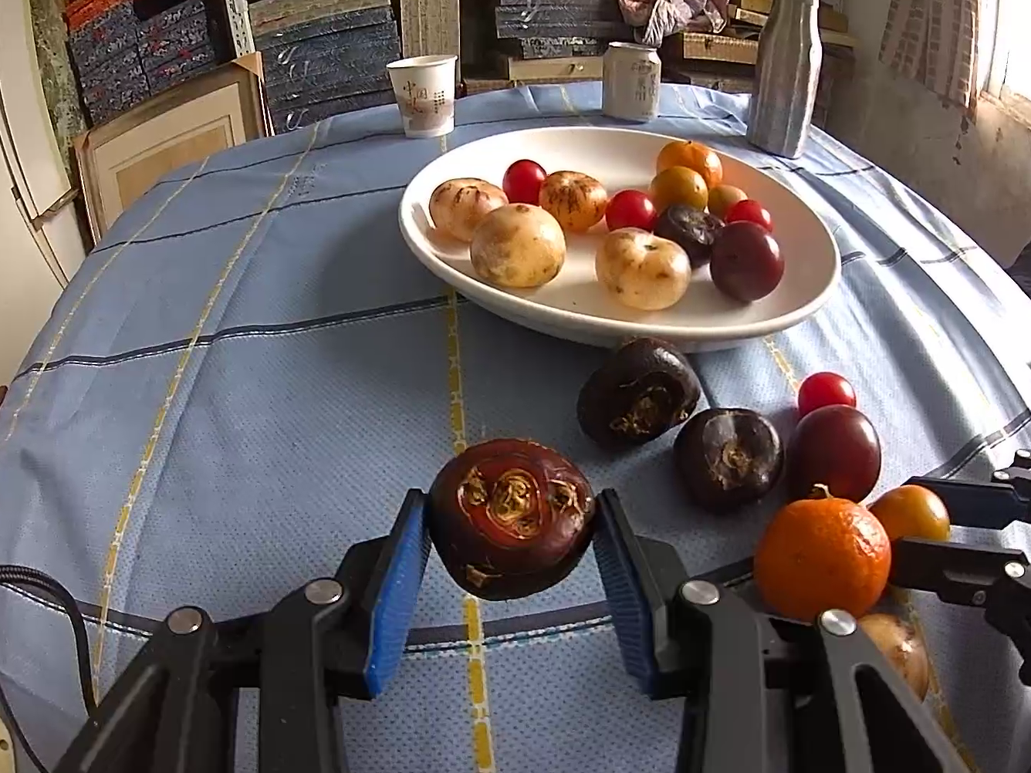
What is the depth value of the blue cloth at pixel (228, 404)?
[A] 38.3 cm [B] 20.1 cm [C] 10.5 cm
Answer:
B
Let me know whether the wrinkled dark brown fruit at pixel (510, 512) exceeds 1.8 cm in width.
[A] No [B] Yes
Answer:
B
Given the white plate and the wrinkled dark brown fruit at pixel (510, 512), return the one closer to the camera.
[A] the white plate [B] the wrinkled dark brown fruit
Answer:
B
